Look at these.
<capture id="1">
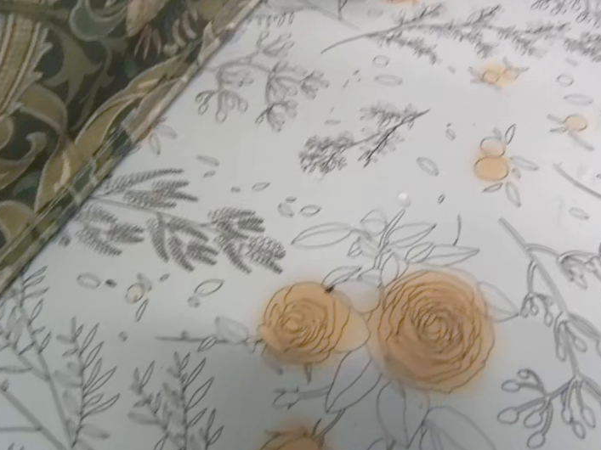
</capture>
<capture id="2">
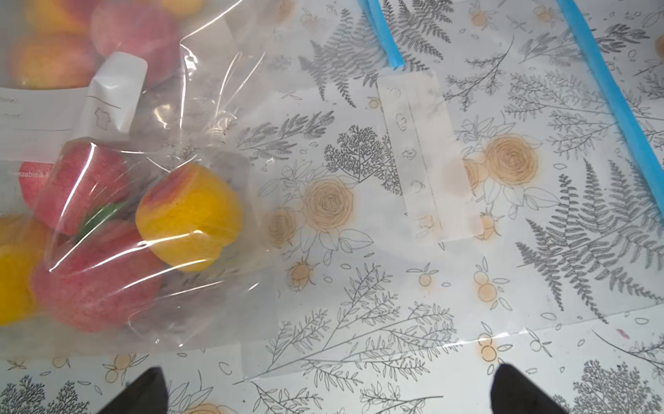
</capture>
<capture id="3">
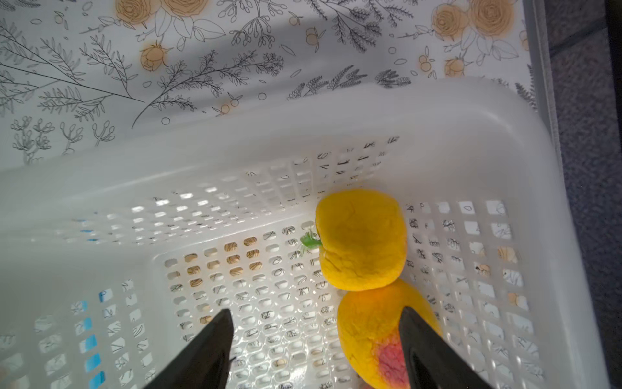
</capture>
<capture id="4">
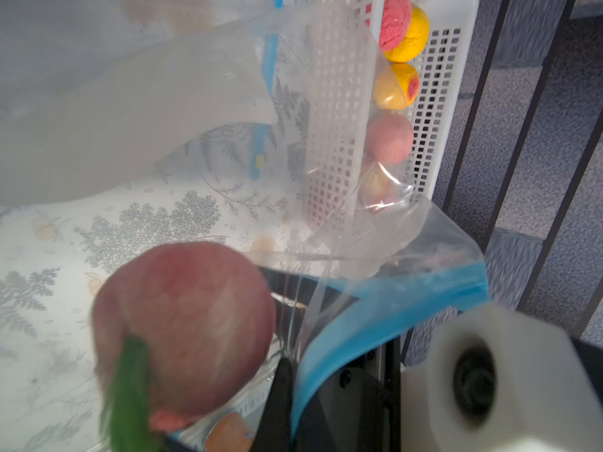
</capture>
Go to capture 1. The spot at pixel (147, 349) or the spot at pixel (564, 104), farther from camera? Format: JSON {"answer": "spot at pixel (564, 104)"}
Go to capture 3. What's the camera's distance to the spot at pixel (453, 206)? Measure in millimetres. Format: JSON {"answer_mm": 125}
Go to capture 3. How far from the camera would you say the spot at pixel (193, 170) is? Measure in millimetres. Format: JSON {"answer_mm": 86}
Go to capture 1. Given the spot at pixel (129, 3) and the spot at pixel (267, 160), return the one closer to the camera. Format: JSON {"answer": "spot at pixel (129, 3)"}
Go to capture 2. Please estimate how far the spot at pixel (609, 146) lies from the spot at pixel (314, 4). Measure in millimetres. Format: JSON {"answer_mm": 275}
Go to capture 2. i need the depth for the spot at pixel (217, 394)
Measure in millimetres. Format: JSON {"answer_mm": 227}
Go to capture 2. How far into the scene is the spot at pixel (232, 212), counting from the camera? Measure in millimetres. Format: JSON {"answer_mm": 220}
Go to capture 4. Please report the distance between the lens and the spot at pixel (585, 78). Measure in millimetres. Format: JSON {"answer_mm": 444}
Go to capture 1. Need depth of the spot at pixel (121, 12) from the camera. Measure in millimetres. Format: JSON {"answer_mm": 192}
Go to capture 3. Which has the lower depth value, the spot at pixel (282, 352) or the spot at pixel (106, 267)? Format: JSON {"answer": "spot at pixel (106, 267)"}
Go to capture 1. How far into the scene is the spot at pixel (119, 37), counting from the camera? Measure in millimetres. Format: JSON {"answer_mm": 198}
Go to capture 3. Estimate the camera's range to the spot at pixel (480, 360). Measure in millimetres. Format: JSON {"answer_mm": 132}
